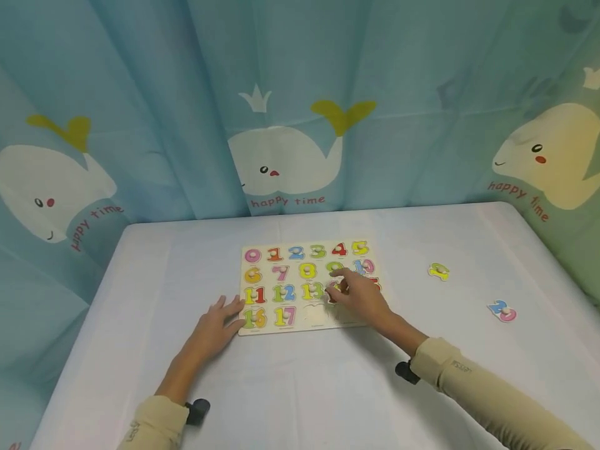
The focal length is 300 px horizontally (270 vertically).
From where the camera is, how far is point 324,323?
55.6 centimetres

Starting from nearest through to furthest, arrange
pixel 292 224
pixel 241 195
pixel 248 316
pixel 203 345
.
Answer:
pixel 203 345 → pixel 248 316 → pixel 241 195 → pixel 292 224

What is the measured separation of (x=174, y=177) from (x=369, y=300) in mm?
480

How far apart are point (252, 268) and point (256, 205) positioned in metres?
0.175

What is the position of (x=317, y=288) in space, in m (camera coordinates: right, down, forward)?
(0.036, 0.145, 0.602)

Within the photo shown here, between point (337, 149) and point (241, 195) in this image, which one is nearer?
point (337, 149)

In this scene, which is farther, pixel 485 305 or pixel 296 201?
pixel 296 201

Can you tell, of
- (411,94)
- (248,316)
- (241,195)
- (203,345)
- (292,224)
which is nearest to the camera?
(203,345)

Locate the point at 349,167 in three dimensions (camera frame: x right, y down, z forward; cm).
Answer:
(10.8, -13.9, 64.4)

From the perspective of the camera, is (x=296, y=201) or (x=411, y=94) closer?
(x=411, y=94)

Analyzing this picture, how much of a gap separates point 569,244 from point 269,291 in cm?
62.7

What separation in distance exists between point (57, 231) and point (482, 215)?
37.71 inches

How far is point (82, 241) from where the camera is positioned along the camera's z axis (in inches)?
26.29

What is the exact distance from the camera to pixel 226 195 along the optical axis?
67.2 cm

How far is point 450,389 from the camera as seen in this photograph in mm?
376

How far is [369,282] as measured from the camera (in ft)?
1.665

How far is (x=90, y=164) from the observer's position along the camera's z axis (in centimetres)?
59.4

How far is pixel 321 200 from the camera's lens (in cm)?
72.2

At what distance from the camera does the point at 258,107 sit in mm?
472

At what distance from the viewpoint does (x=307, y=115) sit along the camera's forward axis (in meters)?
0.518

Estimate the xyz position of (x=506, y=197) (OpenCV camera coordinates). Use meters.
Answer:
(0.525, -0.077, 0.761)

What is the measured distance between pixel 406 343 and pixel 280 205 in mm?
438

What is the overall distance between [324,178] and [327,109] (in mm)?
180
